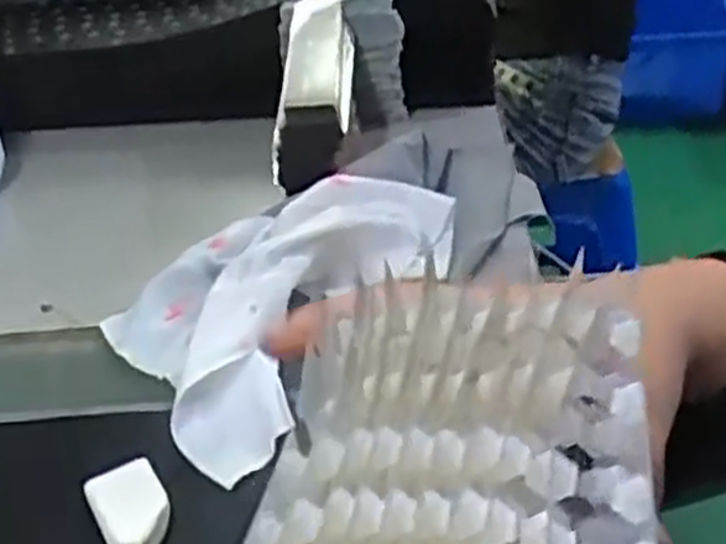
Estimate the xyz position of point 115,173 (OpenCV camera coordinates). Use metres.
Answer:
(-0.166, -0.066, 0.661)

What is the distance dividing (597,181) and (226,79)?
2.894 ft

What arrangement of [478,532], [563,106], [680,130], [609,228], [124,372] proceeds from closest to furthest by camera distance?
[478,532] < [124,372] < [563,106] < [609,228] < [680,130]

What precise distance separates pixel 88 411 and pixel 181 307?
6.9 centimetres

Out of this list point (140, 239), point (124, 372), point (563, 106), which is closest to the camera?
point (124, 372)

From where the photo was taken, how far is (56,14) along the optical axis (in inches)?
27.39

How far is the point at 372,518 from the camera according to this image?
0.20 meters

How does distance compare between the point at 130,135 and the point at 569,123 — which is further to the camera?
the point at 569,123

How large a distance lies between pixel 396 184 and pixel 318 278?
68 mm

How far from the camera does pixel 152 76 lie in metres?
0.66

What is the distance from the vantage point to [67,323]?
0.48 meters

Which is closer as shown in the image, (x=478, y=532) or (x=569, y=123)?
(x=478, y=532)

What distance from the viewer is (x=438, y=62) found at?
0.64 metres

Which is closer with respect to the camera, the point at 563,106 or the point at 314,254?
the point at 314,254

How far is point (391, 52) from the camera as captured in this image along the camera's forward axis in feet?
2.06

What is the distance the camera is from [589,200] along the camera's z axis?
1.45 metres

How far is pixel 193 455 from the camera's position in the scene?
388 mm

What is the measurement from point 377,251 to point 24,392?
0.17 m

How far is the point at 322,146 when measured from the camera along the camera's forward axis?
0.54 m

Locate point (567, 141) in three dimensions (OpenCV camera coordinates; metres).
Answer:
(0.287, -0.184, 1.369)

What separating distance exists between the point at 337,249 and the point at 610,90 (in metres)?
1.03

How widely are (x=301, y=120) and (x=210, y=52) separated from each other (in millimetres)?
170

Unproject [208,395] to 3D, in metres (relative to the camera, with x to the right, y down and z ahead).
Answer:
(-0.063, 0.050, 0.399)
